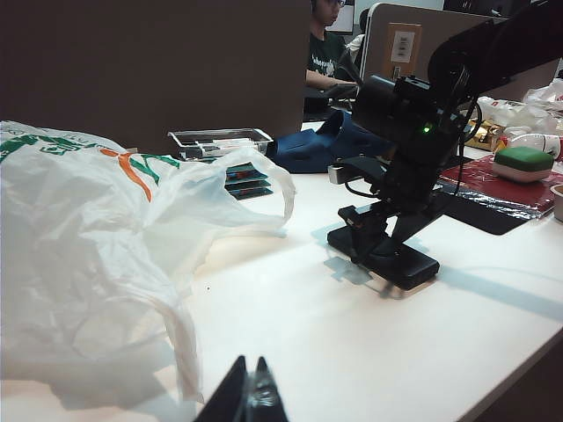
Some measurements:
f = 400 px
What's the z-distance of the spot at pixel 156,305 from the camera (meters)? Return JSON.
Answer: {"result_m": 0.272}
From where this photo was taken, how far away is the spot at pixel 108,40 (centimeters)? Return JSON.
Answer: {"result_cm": 67.4}
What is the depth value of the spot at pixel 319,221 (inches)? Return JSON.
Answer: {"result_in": 24.8}
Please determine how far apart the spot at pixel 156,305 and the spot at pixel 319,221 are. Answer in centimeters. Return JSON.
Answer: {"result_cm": 38.7}
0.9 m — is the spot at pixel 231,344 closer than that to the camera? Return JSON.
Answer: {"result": true}
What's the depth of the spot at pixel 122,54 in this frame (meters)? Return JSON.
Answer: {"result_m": 0.696}
